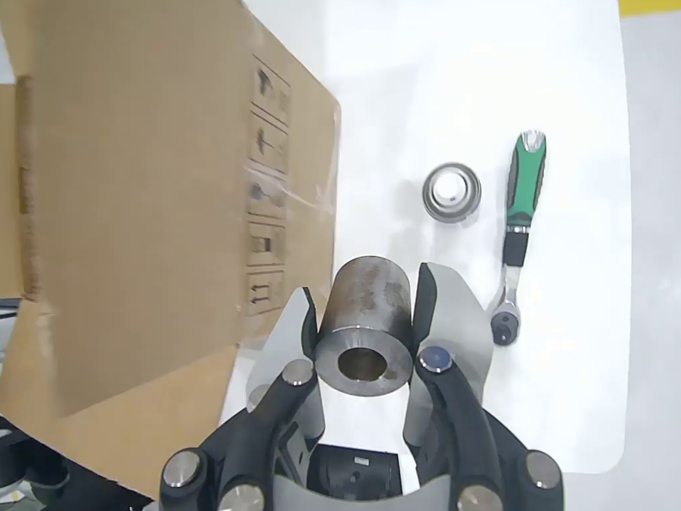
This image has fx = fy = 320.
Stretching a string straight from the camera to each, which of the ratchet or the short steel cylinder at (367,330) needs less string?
the short steel cylinder
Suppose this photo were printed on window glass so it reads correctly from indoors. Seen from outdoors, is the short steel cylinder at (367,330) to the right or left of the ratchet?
right
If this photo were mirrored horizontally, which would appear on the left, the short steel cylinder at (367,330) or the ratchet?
the ratchet
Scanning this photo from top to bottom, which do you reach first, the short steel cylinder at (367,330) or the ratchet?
the ratchet
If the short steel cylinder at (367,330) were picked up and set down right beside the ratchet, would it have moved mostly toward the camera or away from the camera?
away from the camera
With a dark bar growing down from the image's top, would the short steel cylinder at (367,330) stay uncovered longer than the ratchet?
yes
